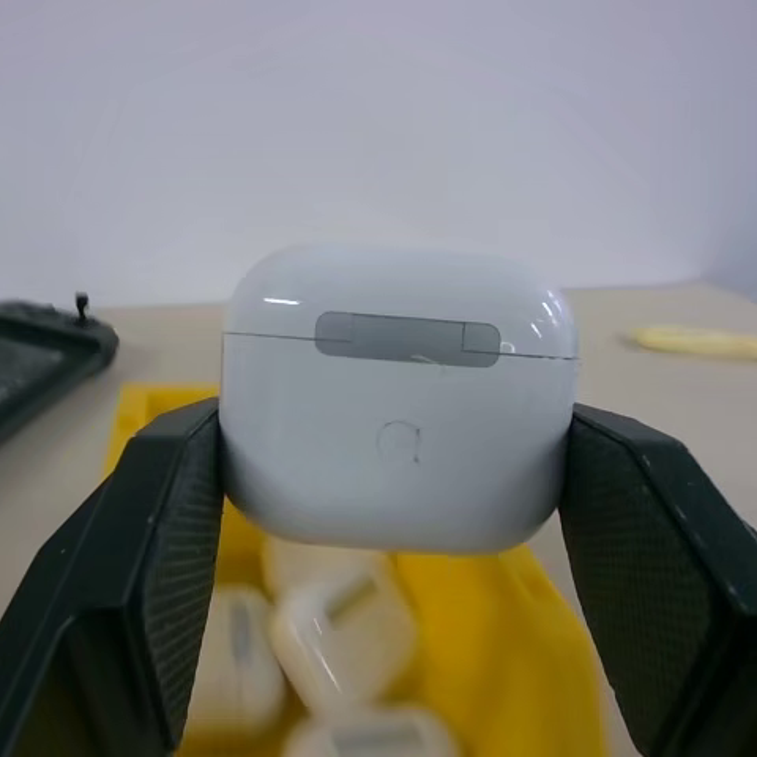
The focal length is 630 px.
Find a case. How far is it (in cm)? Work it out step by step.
Location: (398, 396)
Edge pixels: (221, 389), (571, 409)
Size in pixels = √((571 - 221)² + (409 - 389)²) = 351 px
Real size ≈ 5.0 cm
Distance = focal length × real size / size in pixels = 630 × 5.0 / 351 = 9.0 cm
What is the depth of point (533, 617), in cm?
14.8
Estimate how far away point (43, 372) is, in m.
0.392
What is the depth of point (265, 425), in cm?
8.9
